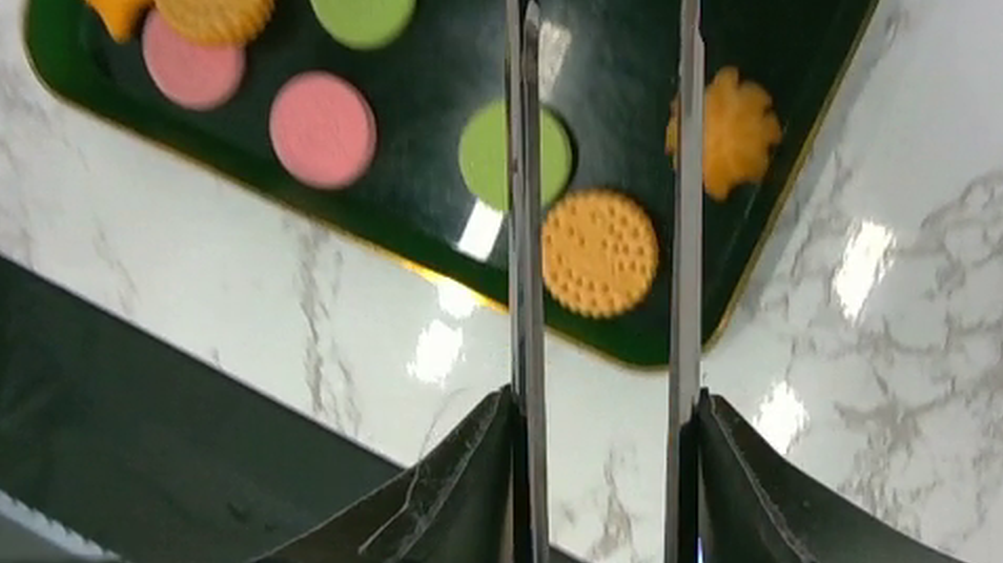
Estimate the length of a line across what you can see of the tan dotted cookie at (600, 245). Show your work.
Actual span ~ 4.8 cm
Edge pixels: (600, 192), (600, 318)
Span in pixels = 318 - 192 = 126 px
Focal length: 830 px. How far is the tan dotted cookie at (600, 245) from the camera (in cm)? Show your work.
Distance from the camera = focal length * actual span / span in pixels = 830 * 4.8 / 126 = 31.6 cm
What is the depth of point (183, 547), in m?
0.393
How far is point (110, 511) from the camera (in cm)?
39.8
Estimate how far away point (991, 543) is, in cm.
32.1
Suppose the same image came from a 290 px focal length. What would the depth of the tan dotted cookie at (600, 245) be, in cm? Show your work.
Distance from the camera = focal length * actual span / span in pixels = 290 * 4.8 / 126 = 11.0 cm
